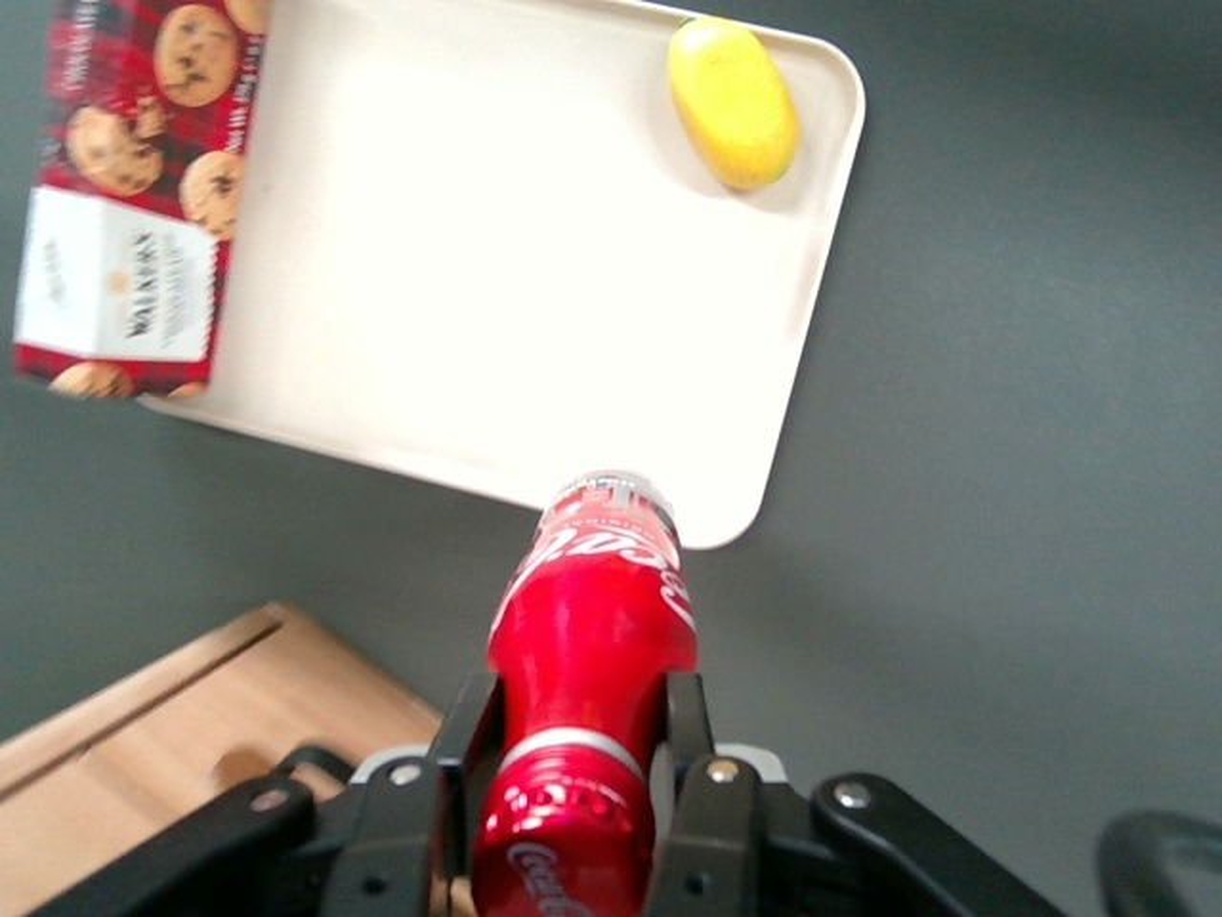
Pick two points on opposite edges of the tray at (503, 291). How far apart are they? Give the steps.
Real size ~ 32.3 cm
Edge pixels: (248, 163), (812, 309)
Apparent size = sqrt((812 - 248)**2 + (309 - 163)**2) = 583 px
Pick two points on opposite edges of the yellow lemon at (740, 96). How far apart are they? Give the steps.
Real size ~ 5.0 cm
Edge pixels: (683, 125), (782, 75)
Apparent size = sqrt((782 - 683)**2 + (125 - 75)**2) = 111 px
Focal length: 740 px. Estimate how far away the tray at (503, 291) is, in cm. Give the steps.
Distance = focal length * real size / apparent size = 740 * 32.3 / 583 = 41.0 cm
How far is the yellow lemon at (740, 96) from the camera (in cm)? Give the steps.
Distance = focal length * real size / apparent size = 740 * 5.0 / 111 = 33.3 cm
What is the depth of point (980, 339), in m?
0.389
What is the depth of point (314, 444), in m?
0.430
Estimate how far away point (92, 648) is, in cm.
46.4
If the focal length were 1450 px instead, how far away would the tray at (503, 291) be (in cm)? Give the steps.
Distance = focal length * real size / apparent size = 1450 * 32.3 / 583 = 80.3 cm
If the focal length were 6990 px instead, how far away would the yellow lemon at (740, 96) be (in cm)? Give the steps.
Distance = focal length * real size / apparent size = 6990 * 5.0 / 111 = 314.9 cm
